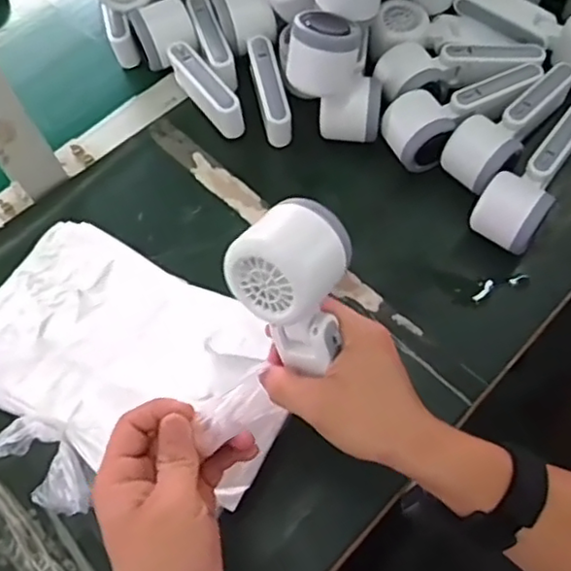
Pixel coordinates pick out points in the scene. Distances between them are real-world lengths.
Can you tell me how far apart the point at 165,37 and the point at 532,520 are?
54.6 centimetres

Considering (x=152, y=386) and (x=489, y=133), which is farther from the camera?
(x=489, y=133)

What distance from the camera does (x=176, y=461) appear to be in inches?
14.19

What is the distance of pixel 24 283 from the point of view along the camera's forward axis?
501mm

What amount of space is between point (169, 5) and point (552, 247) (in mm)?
441

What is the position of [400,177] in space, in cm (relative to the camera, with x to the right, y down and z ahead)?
(10.9, -10.2, 59.8)

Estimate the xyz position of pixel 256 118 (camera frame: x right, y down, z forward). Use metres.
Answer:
(-0.027, -0.161, 0.626)

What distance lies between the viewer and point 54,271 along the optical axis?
503mm

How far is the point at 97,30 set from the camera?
706 millimetres

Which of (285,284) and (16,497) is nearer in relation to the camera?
(285,284)

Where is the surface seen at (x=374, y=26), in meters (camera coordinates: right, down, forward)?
(0.088, -0.254, 0.630)

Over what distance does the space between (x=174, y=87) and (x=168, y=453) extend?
42.3cm

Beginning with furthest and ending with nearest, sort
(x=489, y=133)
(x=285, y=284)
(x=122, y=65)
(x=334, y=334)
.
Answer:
1. (x=122, y=65)
2. (x=489, y=133)
3. (x=334, y=334)
4. (x=285, y=284)

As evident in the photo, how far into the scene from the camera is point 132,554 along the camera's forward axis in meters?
0.34

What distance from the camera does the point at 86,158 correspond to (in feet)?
2.05

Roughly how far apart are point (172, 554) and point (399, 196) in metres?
0.38

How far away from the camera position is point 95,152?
0.63 meters

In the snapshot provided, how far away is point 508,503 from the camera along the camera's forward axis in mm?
388

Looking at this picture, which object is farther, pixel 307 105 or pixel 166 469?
pixel 307 105

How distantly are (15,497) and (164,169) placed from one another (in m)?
0.31

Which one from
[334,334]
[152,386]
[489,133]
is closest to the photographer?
[334,334]

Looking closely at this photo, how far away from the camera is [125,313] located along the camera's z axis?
47.8 centimetres

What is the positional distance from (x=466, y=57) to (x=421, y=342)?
0.943 feet
